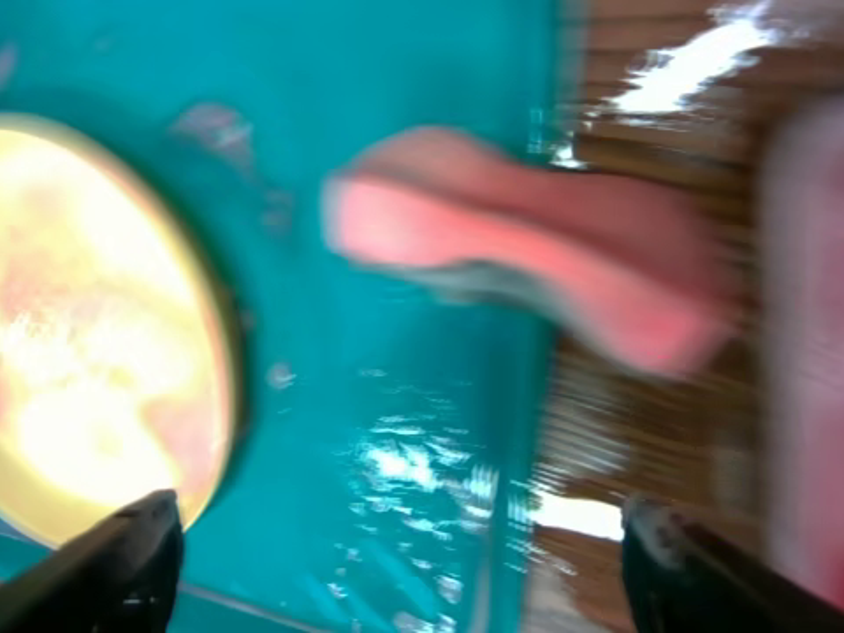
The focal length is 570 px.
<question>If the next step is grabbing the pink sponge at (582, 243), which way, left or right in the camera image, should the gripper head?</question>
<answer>right</answer>
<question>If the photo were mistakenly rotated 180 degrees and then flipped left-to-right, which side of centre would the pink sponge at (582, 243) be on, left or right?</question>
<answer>right</answer>
